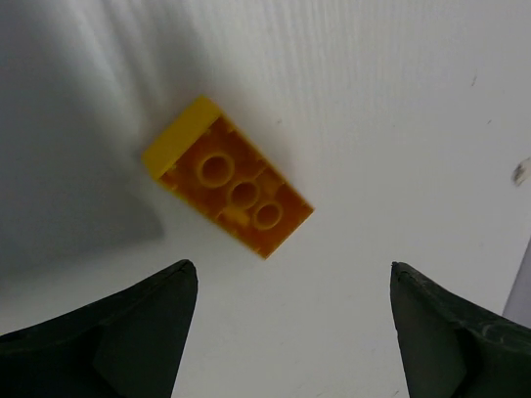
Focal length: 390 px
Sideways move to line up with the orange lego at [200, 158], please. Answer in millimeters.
30 to the left
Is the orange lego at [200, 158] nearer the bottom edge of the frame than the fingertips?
no
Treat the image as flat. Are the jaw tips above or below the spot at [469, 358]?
above
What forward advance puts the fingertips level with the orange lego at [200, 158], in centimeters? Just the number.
1.8
